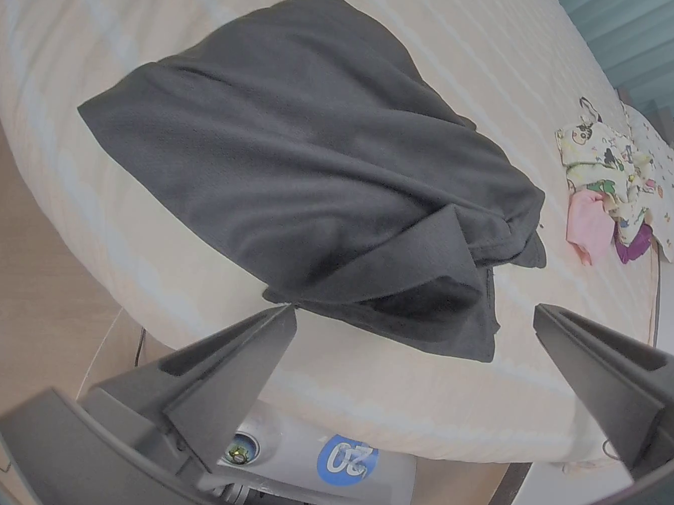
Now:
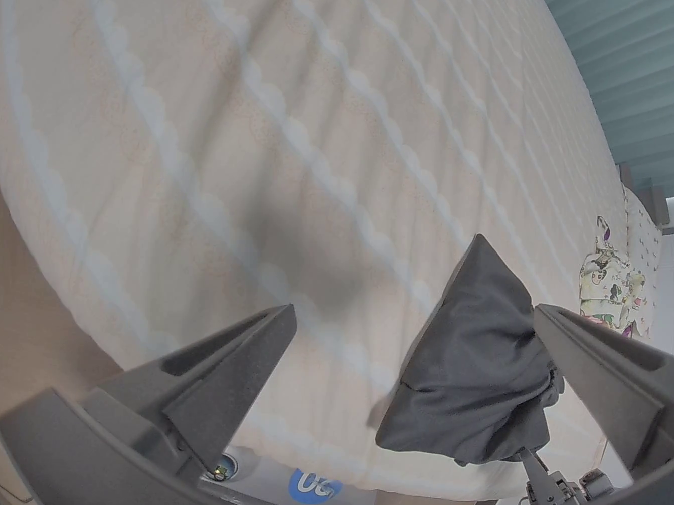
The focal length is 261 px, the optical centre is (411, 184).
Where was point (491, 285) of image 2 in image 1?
[323, 16]
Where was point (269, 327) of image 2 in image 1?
on the gripper
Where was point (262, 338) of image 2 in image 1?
on the gripper
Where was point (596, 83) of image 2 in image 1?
[570, 2]
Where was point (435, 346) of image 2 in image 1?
[213, 50]
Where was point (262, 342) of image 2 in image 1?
on the gripper
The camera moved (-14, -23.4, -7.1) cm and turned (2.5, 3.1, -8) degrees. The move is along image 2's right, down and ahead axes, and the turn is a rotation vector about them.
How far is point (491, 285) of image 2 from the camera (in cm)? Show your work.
Match in image 1: (323, 16)
Lens distortion: too large to triangulate
Depth ~ 24.7 cm
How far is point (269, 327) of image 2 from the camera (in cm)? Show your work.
Match in image 1: it moves with the camera, so can't triangulate
Depth ~ 7.3 cm
